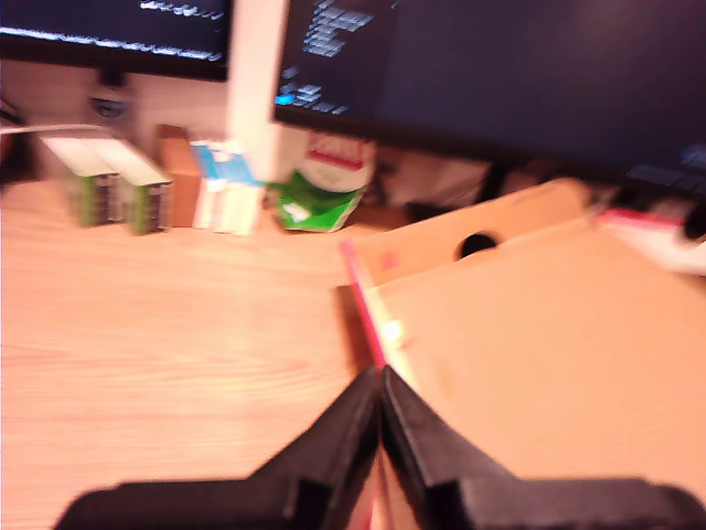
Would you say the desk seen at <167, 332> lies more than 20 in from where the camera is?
No.
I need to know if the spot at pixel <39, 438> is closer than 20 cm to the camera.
No.
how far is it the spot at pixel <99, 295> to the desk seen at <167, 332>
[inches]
2.5 in.
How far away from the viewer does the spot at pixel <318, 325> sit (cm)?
39.0 cm.
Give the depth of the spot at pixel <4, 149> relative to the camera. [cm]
47.5 cm.
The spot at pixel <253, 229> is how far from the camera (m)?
0.511 m.
